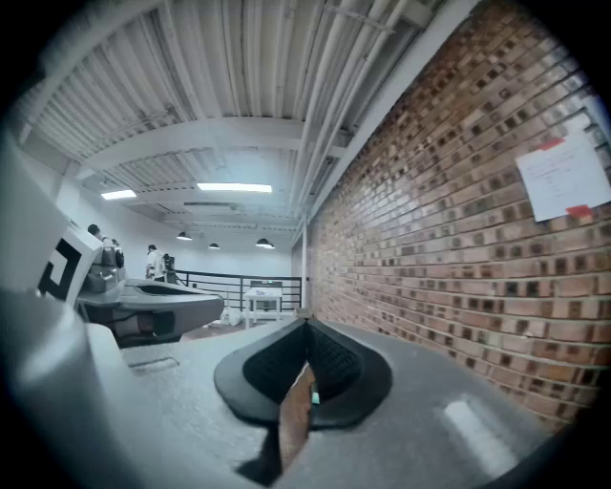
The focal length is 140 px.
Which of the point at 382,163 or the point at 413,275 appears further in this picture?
the point at 382,163

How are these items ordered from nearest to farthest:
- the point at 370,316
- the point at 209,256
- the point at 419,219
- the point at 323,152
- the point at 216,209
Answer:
the point at 419,219, the point at 370,316, the point at 323,152, the point at 216,209, the point at 209,256

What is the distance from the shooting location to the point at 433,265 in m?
0.599

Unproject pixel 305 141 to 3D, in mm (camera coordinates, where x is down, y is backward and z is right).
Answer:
(-1214, -1458, -21)

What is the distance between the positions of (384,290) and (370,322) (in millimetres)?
338

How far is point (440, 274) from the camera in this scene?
1.817 ft

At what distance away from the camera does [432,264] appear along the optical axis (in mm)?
606

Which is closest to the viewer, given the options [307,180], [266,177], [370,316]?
[370,316]

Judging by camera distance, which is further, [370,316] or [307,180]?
[307,180]

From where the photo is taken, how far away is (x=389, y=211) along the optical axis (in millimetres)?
979

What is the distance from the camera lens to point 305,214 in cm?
370.2

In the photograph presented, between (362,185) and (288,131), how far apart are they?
3.611 ft

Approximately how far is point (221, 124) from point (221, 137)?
0.214 metres

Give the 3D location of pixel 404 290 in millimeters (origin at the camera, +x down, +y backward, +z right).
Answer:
(280, -789, 615)

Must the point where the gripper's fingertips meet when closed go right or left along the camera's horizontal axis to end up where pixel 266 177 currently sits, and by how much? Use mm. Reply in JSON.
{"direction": "left", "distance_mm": 820}

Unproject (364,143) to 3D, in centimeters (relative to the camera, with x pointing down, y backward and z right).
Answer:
(-109.8, -129.1, 61.3)

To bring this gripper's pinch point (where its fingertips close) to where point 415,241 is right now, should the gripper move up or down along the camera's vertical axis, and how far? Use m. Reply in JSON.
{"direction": "up", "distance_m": 0.085}

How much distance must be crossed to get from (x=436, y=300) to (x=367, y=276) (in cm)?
71.1

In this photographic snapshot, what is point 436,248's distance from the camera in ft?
1.929

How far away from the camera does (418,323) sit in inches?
24.95

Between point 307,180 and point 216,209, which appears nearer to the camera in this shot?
point 307,180

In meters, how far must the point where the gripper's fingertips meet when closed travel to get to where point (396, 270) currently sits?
0.997

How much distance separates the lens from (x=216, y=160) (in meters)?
2.136

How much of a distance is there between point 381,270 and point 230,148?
2.651 m

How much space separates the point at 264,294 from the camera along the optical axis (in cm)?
228.1

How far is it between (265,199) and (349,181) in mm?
2207

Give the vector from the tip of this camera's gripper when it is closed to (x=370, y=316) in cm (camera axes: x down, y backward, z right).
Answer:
(55.2, -100.7, 55.9)
